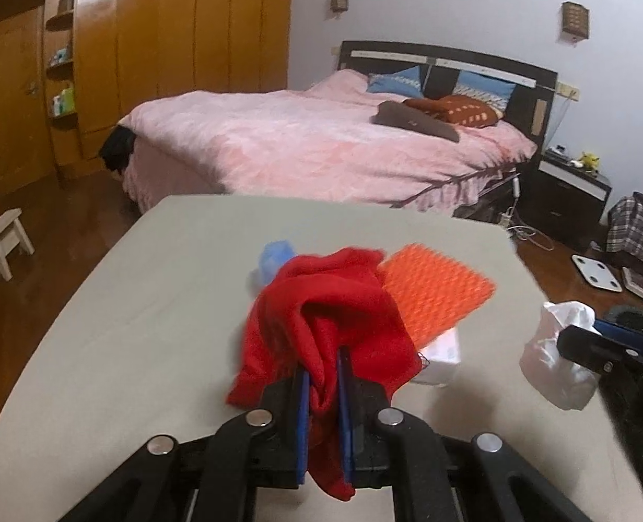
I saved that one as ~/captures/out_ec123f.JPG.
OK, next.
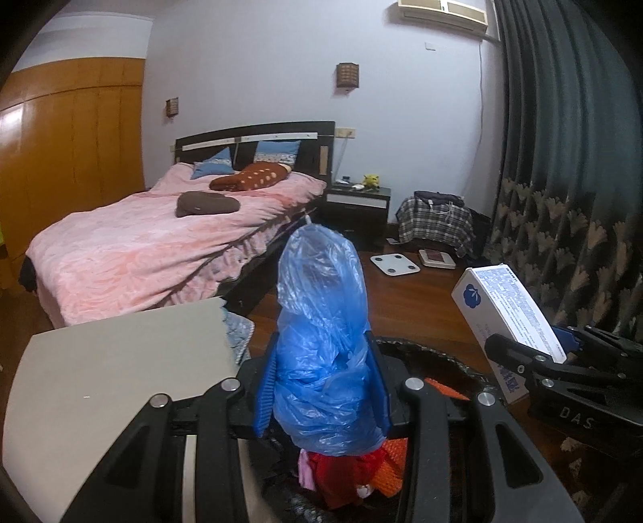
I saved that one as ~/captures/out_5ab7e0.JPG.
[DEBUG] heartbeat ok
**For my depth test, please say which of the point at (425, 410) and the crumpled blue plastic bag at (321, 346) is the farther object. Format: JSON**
{"value": "crumpled blue plastic bag at (321, 346)"}

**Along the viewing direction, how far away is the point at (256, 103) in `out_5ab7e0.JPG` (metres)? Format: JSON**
{"value_m": 1.920}

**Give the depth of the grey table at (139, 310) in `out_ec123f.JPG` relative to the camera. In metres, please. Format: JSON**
{"value_m": 0.282}

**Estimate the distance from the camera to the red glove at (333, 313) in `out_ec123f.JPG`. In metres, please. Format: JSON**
{"value_m": 0.111}

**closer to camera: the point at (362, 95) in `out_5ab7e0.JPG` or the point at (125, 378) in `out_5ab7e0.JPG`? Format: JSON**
{"value": "point at (125, 378) in `out_5ab7e0.JPG`"}

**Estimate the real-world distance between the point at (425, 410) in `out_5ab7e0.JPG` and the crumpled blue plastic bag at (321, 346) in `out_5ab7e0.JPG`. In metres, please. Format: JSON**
{"value_m": 0.052}

